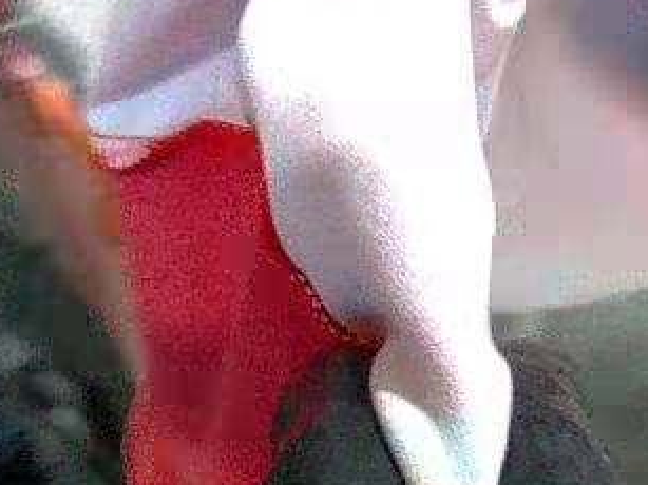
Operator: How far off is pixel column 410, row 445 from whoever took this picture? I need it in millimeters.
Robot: Maybe 64 millimeters.
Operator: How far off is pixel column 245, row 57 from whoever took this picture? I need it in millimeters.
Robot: Maybe 88 millimeters.
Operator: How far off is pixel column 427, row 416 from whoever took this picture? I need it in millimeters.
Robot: Maybe 66 millimeters.
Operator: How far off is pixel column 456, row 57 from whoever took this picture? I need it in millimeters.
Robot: Maybe 84 millimeters.
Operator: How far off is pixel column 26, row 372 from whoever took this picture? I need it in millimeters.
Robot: Maybe 462 millimeters.
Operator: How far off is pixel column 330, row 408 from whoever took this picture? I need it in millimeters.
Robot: Maybe 69 millimeters.
